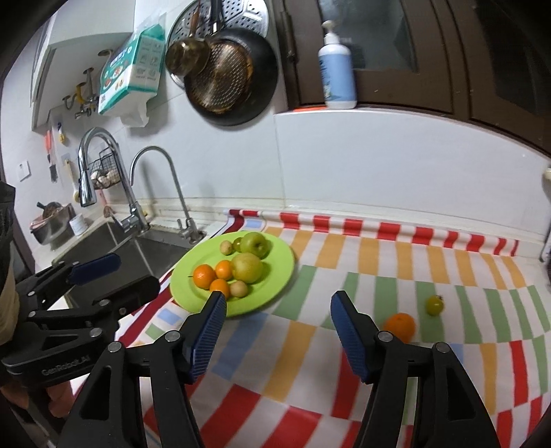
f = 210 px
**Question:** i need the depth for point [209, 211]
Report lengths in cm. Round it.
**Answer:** 56 centimetres

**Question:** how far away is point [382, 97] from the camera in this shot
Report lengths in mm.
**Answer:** 322 millimetres

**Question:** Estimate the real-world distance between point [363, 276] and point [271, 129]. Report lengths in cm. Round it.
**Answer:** 33 centimetres

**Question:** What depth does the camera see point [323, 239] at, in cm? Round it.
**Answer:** 42 centimetres

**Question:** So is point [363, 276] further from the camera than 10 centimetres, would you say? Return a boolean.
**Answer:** true

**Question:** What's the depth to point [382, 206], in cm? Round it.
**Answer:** 39 centimetres

